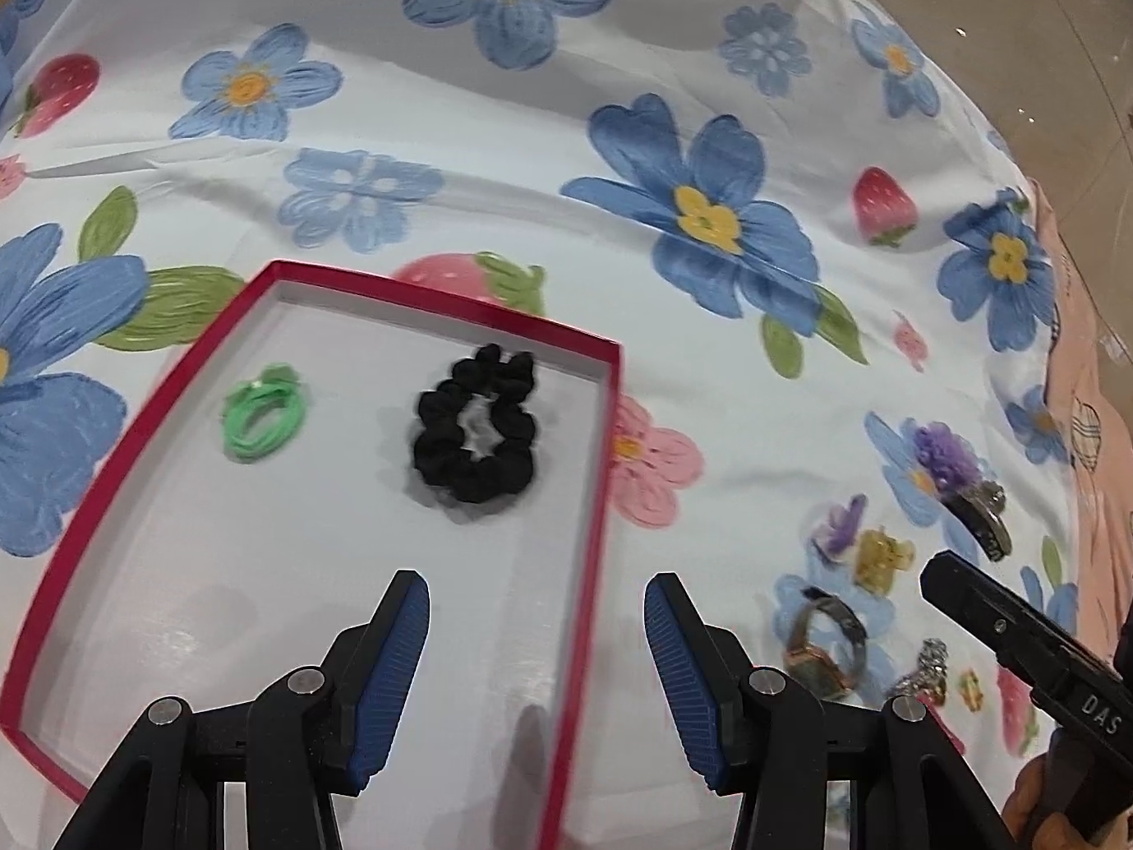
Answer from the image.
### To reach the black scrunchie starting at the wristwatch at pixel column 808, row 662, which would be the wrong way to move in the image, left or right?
Right.

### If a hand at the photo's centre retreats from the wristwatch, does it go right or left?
Left.

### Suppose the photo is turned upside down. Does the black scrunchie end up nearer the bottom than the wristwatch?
Yes.

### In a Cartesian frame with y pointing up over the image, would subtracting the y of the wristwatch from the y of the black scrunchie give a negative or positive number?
Positive.

